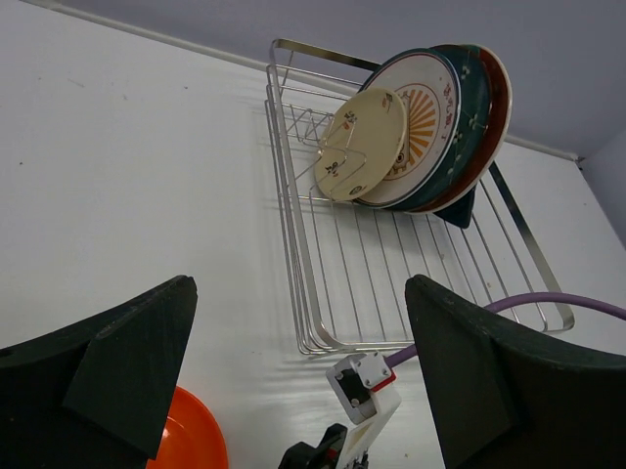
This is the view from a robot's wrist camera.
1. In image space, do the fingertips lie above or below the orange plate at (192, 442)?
The fingertips appear above the orange plate at (192, 442) in the shot.
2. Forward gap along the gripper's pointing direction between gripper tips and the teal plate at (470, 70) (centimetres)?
The fingertips would draw level with the teal plate at (470, 70) after a forward move of 31.9 cm.
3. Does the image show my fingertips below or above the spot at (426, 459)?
The fingertips appear above the spot at (426, 459) in the image.
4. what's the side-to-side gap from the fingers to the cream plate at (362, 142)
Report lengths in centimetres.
The lateral offset of the cream plate at (362, 142) from the gripper fingertips is 6.5 cm right.
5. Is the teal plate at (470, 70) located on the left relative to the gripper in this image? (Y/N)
N
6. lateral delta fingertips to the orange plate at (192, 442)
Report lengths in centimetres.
The horizontal offset in the image from the tool tip to the orange plate at (192, 442) is 9.6 cm left.
